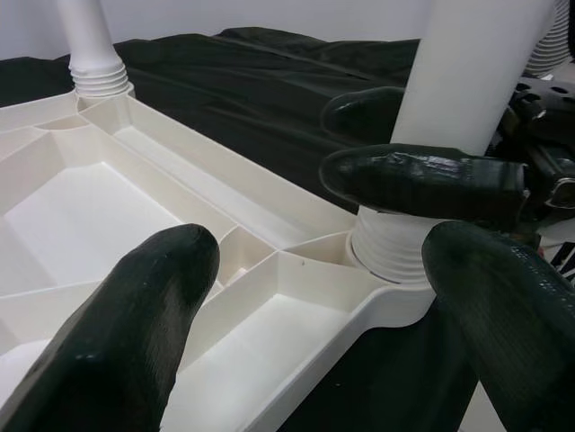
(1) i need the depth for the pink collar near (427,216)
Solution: pink collar not visible
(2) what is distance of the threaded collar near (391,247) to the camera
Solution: 16.9 cm
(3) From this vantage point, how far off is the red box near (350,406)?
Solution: not in view
